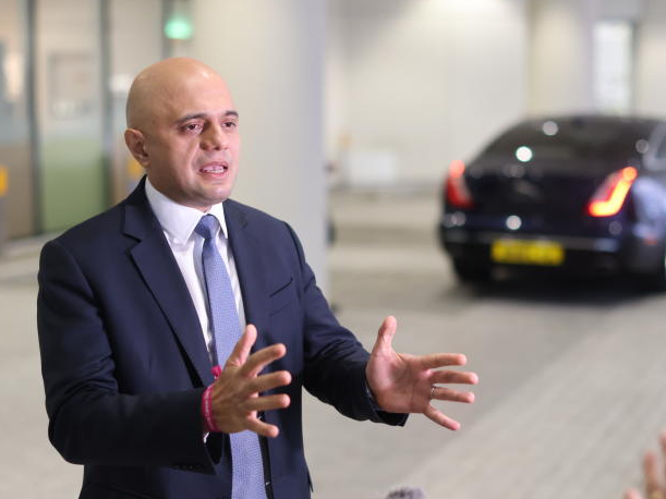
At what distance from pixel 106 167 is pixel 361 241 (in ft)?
11.7

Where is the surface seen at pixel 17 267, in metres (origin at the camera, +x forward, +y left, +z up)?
(13.17, 3.01, -0.17)

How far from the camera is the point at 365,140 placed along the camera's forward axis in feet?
82.7

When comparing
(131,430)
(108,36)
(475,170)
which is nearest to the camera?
(131,430)

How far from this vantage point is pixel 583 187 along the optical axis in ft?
35.8

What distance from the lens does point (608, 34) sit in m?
33.0

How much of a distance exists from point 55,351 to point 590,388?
5.95m

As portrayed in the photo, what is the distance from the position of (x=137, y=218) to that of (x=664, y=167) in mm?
9549

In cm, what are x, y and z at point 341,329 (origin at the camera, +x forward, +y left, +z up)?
(314, -2, -18)

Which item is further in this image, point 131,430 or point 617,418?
point 617,418

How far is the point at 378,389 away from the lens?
2853 mm

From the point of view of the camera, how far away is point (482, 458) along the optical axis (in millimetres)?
6683

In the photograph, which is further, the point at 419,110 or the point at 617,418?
the point at 419,110

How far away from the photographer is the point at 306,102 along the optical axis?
9.58 metres

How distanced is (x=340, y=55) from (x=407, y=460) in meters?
18.6

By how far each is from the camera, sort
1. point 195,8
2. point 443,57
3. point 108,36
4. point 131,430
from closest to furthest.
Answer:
point 131,430, point 195,8, point 108,36, point 443,57

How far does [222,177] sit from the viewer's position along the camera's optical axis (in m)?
2.81

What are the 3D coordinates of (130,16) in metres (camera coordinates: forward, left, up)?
(18.12, 2.66, 3.06)

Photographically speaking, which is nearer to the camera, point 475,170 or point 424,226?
point 475,170

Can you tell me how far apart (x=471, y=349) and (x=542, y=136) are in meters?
3.09

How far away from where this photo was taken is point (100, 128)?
56.9ft

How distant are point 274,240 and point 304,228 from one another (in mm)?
6677

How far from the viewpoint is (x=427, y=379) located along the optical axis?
282cm
